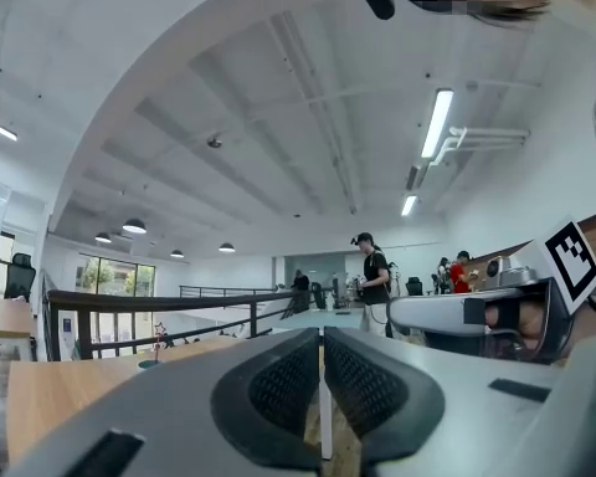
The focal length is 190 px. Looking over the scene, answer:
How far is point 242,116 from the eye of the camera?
8.809 feet

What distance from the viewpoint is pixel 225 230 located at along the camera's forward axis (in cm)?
733.3

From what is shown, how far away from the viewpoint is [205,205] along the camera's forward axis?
5788 millimetres

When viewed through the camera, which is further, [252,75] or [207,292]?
[207,292]

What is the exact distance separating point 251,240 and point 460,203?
698.8 cm

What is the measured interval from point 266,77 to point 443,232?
6.277 metres

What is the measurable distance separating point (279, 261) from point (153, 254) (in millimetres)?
5051

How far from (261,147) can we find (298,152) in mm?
798

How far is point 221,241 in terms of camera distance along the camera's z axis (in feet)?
23.782

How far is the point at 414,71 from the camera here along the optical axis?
1.587m

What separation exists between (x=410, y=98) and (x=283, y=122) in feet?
6.655

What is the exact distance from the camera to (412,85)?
1.693 metres

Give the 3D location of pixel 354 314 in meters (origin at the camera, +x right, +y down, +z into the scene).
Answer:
(0.631, 0.883, 2.004)

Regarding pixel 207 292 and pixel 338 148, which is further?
pixel 207 292

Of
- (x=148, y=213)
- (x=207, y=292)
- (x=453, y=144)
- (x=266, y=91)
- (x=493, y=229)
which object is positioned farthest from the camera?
(x=207, y=292)

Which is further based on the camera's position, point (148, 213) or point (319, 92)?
point (148, 213)

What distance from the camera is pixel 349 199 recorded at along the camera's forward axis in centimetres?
502.2

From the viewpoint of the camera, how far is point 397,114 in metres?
2.315

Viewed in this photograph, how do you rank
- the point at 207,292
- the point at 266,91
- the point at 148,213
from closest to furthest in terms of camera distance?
the point at 266,91 < the point at 148,213 < the point at 207,292

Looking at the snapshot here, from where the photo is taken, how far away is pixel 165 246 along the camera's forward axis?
6.866 meters

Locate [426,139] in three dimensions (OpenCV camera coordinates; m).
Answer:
(1.699, -1.346, 1.993)

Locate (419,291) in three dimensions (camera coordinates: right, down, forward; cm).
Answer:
(356.3, 161.5, 480.5)

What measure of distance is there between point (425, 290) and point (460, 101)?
5.153m
